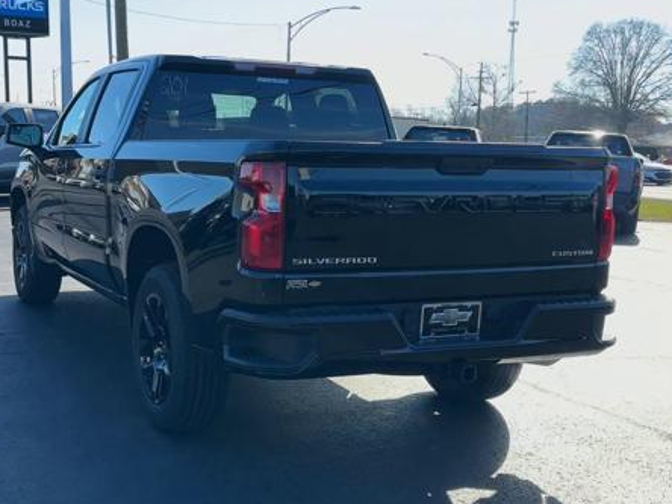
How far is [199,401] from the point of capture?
4316 millimetres

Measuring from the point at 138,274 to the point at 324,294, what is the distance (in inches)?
67.3

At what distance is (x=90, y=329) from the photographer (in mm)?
6952

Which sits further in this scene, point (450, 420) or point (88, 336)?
point (88, 336)

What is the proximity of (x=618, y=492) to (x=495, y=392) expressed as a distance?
4.26ft

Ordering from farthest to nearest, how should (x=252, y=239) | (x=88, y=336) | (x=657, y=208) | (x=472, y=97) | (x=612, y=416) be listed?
(x=472, y=97), (x=657, y=208), (x=88, y=336), (x=612, y=416), (x=252, y=239)

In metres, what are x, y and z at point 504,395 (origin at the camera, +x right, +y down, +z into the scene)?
(1.08, 0.92, 5.60)

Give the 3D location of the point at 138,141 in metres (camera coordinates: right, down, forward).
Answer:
(-1.16, -0.65, 5.09)

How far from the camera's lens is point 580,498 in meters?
3.99

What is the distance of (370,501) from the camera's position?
153 inches

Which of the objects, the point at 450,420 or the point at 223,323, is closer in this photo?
the point at 223,323

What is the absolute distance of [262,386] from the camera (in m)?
5.62

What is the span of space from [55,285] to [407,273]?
184 inches

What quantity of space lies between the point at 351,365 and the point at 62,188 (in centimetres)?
333

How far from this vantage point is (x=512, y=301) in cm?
412

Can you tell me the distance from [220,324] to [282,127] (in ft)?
7.37

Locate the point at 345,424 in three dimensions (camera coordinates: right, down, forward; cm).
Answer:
(5, 97, 489)

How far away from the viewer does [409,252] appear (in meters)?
3.87

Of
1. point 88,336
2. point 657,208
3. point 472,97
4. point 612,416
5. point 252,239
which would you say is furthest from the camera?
point 472,97

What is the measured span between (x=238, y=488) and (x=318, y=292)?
1015 mm

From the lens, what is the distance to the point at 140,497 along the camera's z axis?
3830mm

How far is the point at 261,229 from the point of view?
11.9ft

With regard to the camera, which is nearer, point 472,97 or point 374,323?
point 374,323
